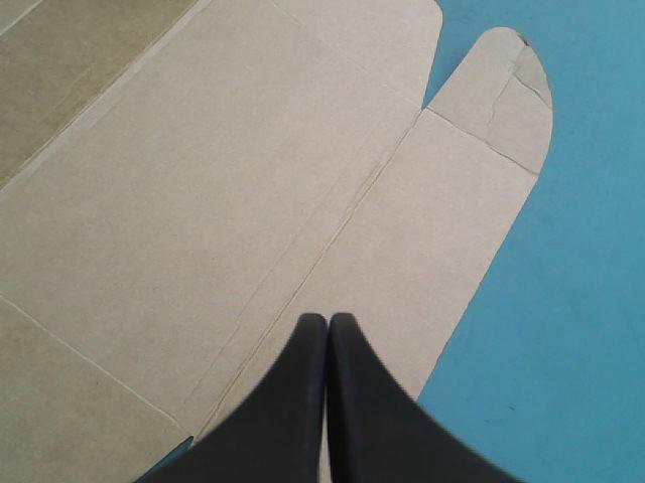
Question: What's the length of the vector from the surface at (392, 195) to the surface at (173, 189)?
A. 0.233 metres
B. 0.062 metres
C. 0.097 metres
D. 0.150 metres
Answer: D.

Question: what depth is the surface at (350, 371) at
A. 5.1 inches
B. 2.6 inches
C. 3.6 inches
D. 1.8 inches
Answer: C.

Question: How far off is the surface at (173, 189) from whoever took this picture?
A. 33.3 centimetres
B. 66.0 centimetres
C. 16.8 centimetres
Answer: A.

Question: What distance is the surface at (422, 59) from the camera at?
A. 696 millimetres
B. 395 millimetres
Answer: B.

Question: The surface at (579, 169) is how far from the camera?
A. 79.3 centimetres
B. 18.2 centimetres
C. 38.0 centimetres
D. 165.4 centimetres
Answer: C.

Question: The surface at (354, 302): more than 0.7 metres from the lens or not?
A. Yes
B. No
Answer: B.

